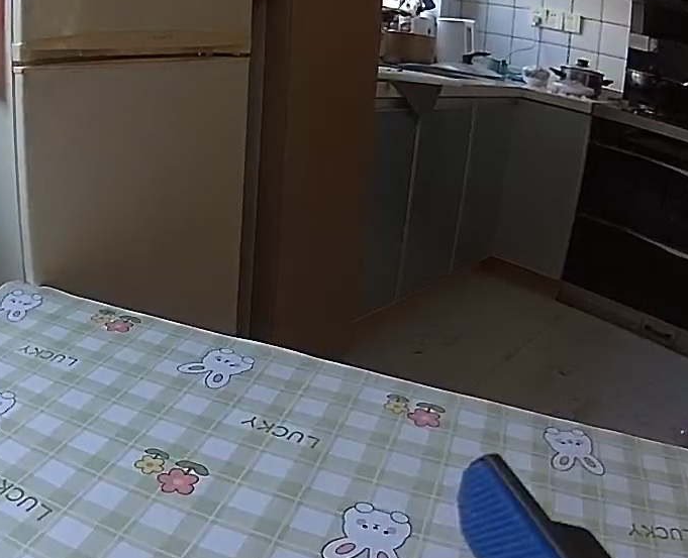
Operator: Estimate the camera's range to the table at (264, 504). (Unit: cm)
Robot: 58.1 cm
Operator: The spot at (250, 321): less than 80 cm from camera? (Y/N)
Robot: N
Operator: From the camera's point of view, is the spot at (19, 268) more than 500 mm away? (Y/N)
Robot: Y
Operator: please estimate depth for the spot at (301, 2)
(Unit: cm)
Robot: 113.4 cm
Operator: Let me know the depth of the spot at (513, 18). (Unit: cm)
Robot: 272.7 cm
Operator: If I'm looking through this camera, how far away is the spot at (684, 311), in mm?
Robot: 2082 mm
